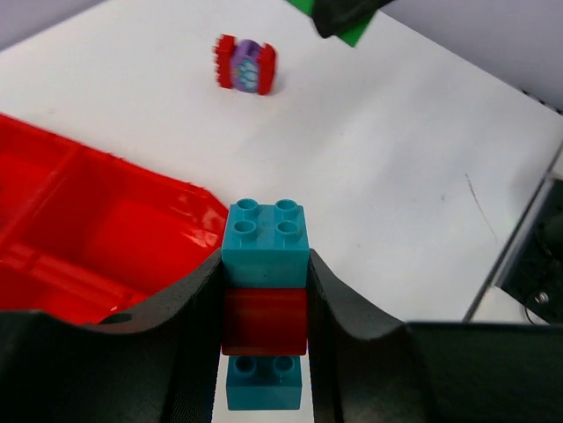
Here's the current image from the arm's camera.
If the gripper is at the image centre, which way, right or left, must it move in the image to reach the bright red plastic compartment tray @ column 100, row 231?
left
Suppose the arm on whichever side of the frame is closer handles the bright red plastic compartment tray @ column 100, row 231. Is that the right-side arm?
no
